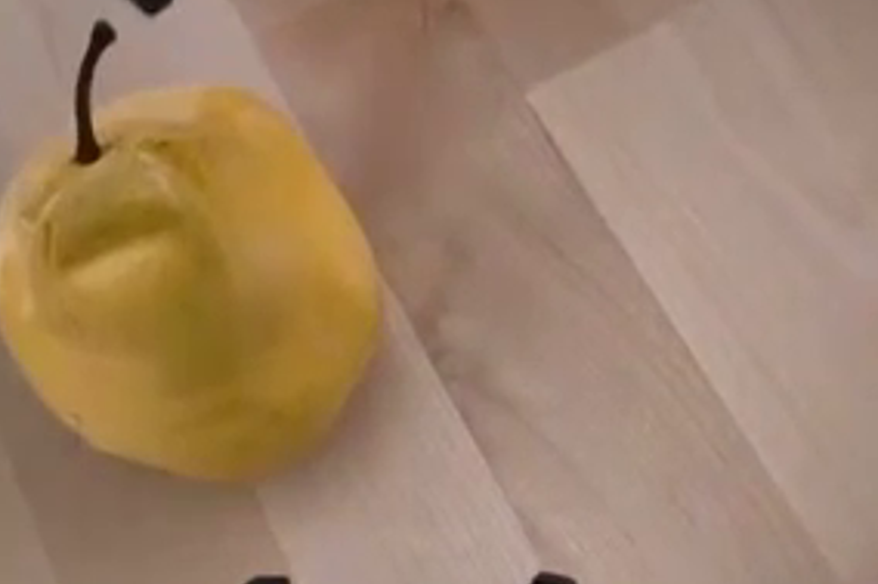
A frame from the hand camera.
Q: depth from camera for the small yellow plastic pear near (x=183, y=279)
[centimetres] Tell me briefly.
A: It's roughly 16.9 cm from the lens.
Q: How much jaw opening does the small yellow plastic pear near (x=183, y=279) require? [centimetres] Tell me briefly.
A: Probably around 6.8 cm.
